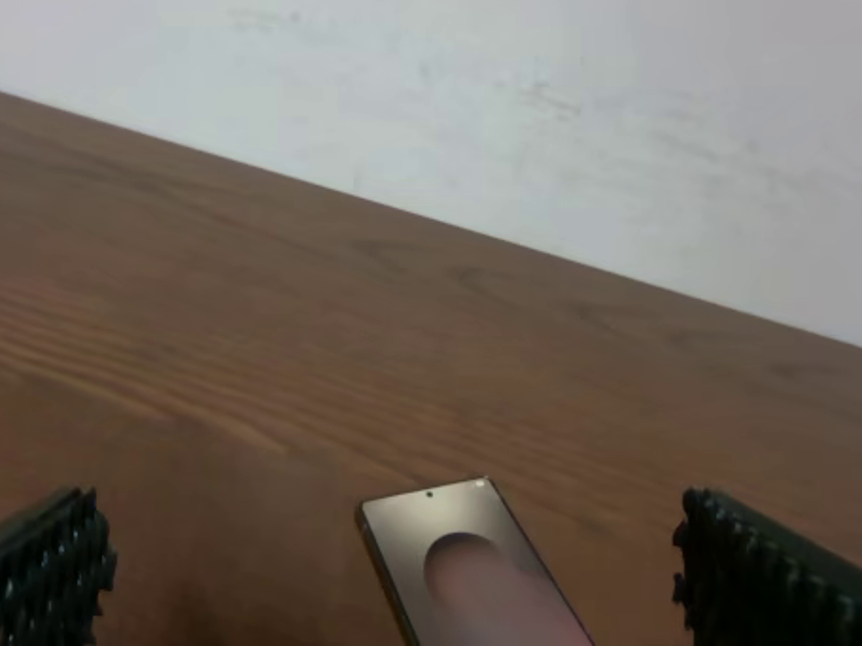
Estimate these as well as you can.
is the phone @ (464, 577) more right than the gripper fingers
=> yes
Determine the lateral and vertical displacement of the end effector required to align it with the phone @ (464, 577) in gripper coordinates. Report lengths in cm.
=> 2.7 centimeters right, 15.3 centimeters down
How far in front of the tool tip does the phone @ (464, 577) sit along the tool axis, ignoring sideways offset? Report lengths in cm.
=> 11.9 centimeters
